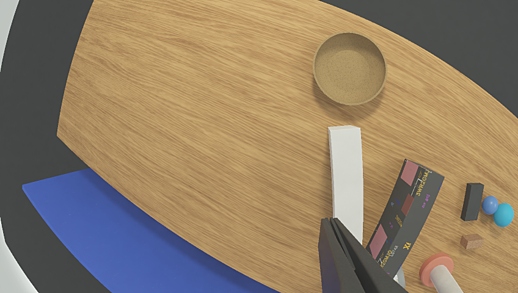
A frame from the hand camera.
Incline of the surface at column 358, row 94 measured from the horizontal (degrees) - 36°
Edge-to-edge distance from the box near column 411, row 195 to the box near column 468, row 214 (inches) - 5.2 inches
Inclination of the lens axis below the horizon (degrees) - 74°
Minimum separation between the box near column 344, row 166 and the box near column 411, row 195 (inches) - 1.4 inches
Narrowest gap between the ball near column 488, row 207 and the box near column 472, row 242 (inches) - 2.3 inches
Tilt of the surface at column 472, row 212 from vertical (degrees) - 90°
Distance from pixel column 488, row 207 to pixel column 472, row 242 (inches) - 3.4 inches
